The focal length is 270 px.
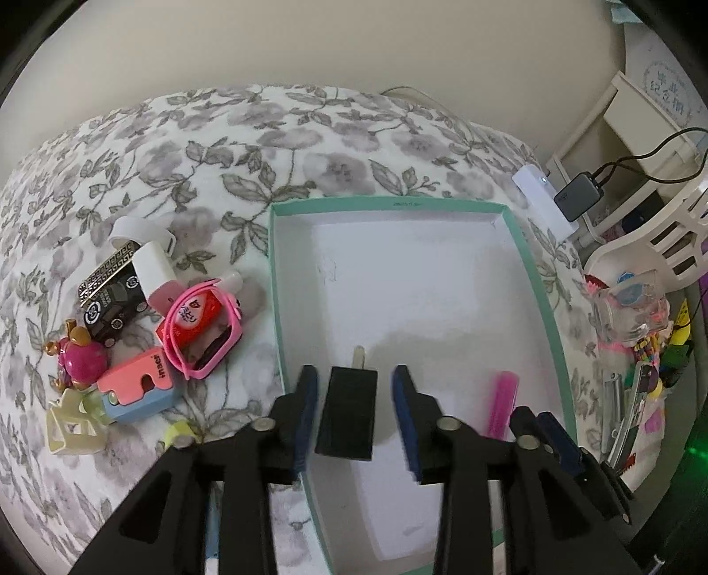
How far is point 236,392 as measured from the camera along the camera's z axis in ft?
0.550

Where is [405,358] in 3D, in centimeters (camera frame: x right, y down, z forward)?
(3.9, 4.0, 19.4)

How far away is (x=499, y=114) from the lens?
1.136 feet

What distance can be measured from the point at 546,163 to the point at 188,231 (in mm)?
645

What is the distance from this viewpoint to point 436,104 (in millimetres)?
349

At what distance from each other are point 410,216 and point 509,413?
0.191m

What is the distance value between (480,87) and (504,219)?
284mm

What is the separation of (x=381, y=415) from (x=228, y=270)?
157 millimetres

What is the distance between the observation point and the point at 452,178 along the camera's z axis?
277 mm

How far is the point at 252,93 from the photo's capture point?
28.6 cm

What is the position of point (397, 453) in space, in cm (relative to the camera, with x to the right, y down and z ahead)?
(3.1, 10.5, 16.9)

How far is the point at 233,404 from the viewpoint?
16.5 centimetres

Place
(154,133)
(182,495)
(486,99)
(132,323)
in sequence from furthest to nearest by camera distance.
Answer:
(486,99) > (154,133) > (132,323) > (182,495)

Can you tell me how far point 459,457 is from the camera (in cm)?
6.3

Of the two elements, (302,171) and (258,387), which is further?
(302,171)

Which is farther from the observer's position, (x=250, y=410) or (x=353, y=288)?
(x=353, y=288)

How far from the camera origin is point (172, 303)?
16.4cm
